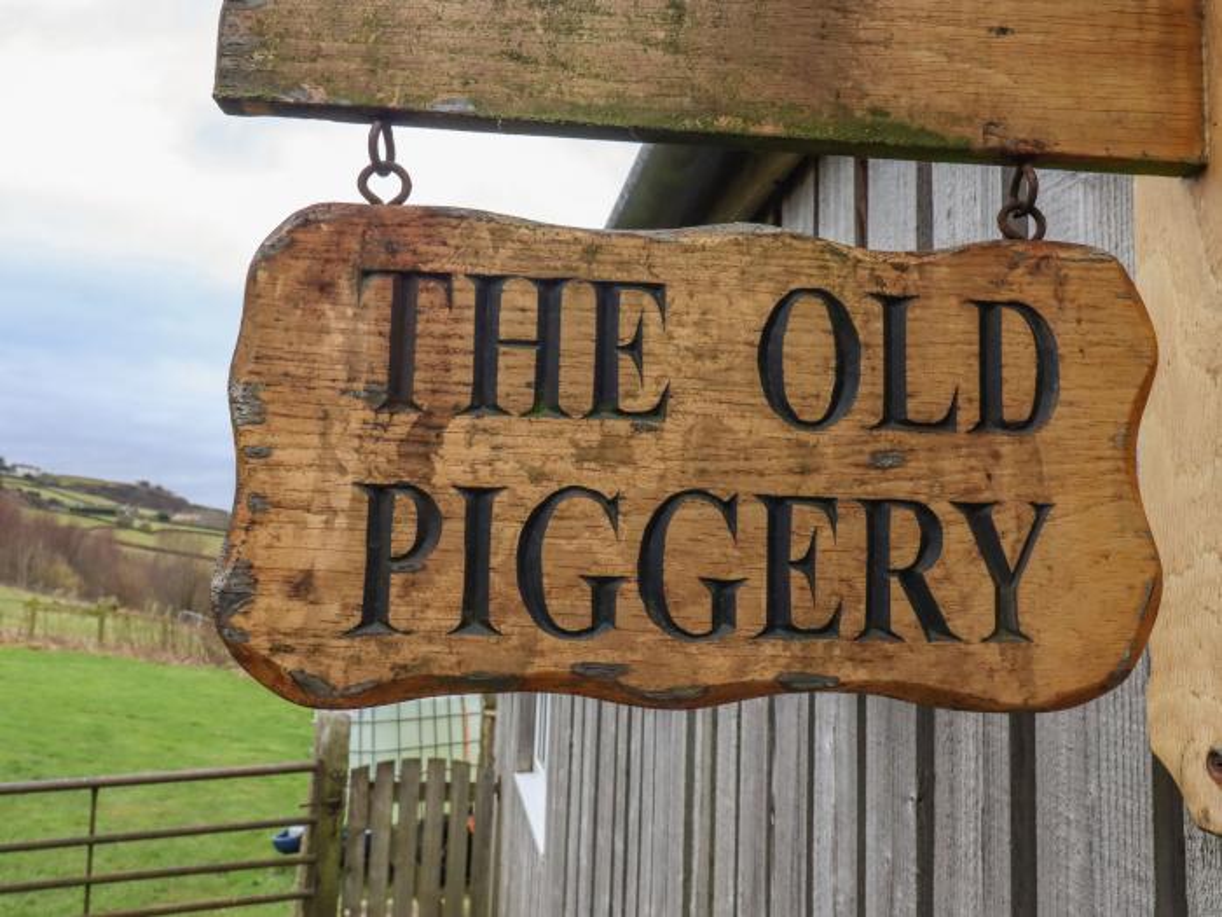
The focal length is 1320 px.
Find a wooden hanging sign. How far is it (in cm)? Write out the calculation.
Location: (683, 463)
Endpoints: (243, 449), (1130, 477)
Apparent span = sqrt((1130 - 243)^2 + (477 - 449)^2) = 887 px
True span: about 51.0 cm
Depth = focal length * true span / apparent span = 1320 * 51.0 / 887 = 75.9 cm
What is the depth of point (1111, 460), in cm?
76.1
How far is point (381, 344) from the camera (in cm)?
75.4
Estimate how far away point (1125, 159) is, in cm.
78.3
